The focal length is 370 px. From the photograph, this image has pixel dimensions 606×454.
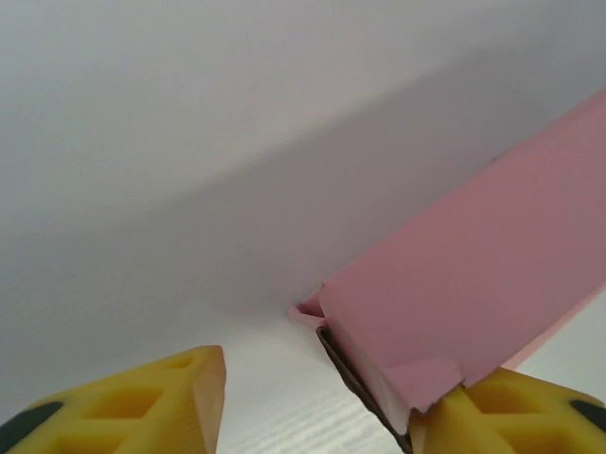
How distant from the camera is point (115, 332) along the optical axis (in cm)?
18.3

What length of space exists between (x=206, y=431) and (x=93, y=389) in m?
0.026

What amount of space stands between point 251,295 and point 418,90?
0.508 feet

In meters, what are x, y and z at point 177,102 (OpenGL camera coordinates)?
(-0.067, 0.069, -0.204)

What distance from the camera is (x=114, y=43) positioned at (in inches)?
8.05

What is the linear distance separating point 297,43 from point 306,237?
116 millimetres

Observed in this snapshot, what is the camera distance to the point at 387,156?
213mm

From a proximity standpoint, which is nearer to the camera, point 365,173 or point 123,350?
point 123,350

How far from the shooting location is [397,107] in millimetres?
219

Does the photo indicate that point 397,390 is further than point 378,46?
No

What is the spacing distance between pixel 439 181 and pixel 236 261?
0.408 ft

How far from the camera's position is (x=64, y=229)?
0.187 meters

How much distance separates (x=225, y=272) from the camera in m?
0.193

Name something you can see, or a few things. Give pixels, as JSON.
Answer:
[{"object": "box", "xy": [492, 265]}]

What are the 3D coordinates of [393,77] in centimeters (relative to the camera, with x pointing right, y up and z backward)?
(5.6, 9.0, -22.2)

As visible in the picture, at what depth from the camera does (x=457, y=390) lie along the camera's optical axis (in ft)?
0.222

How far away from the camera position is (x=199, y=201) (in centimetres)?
19.7

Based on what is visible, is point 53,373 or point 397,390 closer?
point 397,390
